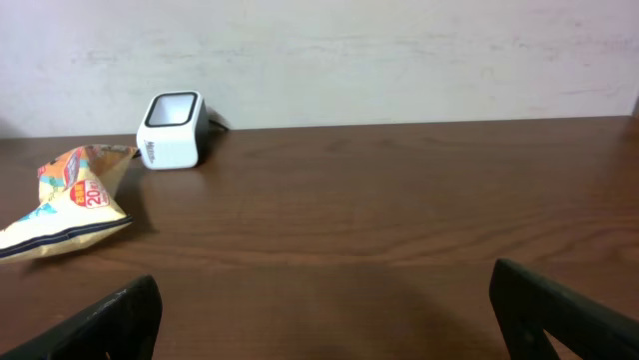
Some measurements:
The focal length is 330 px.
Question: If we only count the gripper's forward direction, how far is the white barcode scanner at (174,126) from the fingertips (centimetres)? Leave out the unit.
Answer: 39.2

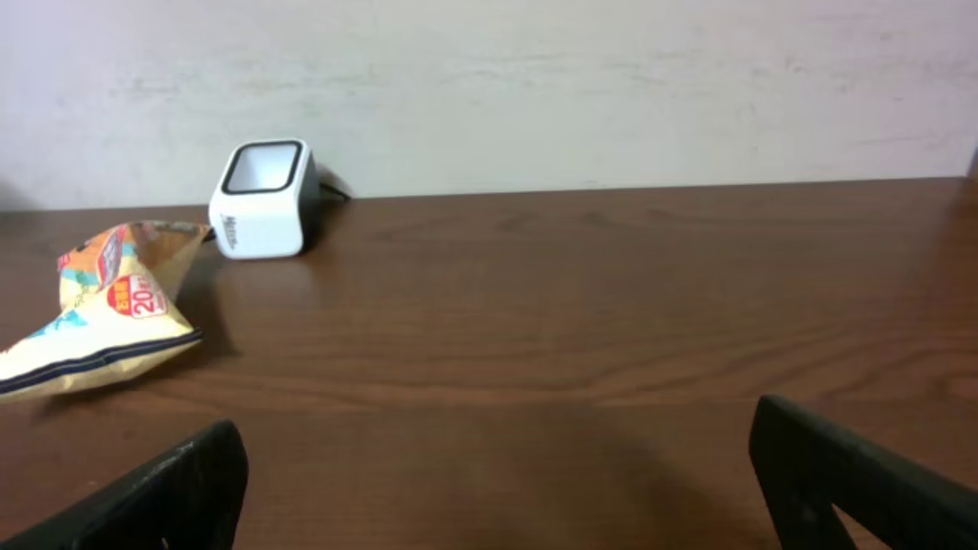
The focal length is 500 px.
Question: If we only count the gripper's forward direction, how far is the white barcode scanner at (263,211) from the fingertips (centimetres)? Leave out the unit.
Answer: 37.8

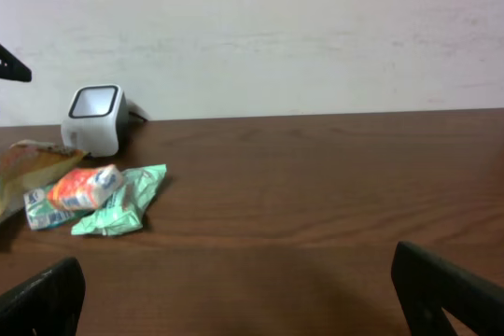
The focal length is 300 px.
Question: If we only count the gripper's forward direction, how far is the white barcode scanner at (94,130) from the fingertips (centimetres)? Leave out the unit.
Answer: 37.9

